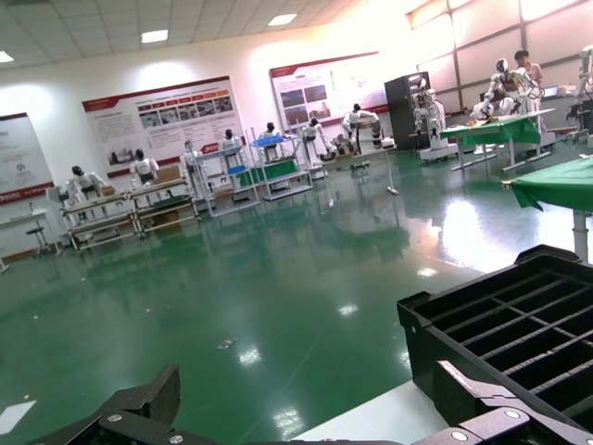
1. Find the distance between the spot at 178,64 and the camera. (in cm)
Approximately 712.3 centimeters
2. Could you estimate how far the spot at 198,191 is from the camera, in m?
Approximately 6.738 meters
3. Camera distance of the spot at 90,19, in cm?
Approximately 527.0 centimeters
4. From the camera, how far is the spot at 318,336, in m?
Approximately 2.146 meters
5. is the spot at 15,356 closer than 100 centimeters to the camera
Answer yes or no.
No
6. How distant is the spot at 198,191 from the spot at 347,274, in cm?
Approximately 454.4 centimeters
